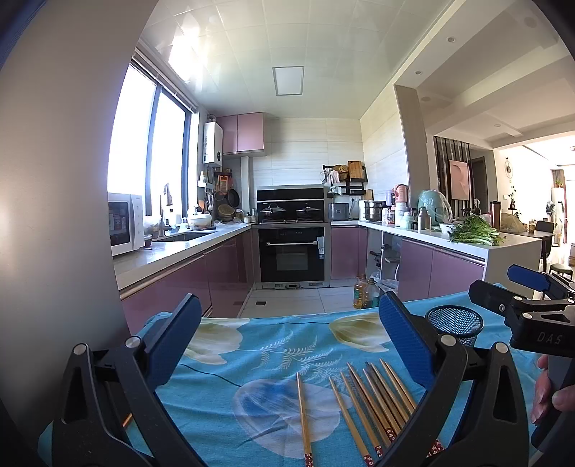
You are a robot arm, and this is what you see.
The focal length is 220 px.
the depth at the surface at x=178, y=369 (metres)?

0.258m.

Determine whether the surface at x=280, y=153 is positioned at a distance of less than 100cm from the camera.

No.

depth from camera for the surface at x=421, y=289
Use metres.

1.133m.

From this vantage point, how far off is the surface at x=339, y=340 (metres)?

0.354m.

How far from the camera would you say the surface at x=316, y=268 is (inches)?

98.7in.

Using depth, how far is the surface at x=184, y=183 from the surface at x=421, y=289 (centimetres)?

238.9cm.

